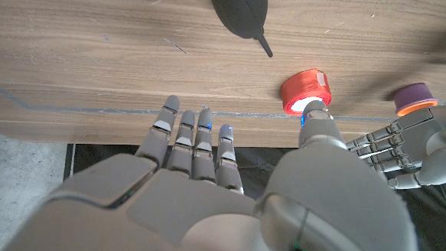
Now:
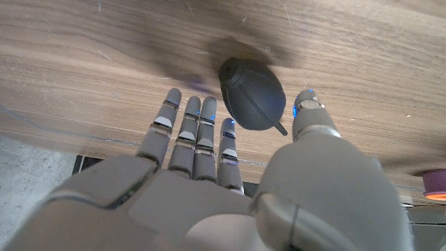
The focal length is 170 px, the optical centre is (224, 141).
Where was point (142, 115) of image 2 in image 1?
[134, 64]
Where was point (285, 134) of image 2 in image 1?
[271, 56]
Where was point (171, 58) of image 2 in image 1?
out of view
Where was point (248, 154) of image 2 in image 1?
[239, 102]
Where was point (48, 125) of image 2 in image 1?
[36, 101]
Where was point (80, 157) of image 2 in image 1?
[71, 145]
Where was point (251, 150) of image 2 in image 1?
[242, 96]
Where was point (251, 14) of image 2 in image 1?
out of view
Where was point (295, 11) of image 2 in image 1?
out of view
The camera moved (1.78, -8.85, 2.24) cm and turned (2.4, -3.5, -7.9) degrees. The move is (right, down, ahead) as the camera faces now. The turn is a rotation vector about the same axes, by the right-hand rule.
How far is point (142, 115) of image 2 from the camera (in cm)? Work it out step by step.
In image 1: (134, 64)
Lens distortion: small, but non-square pixels can throw off triangulation
Depth by eye ≈ 28.4 cm
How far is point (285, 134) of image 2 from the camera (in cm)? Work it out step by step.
In image 1: (271, 56)
Lens distortion: small, but non-square pixels can throw off triangulation
Depth by eye ≈ 23.3 cm
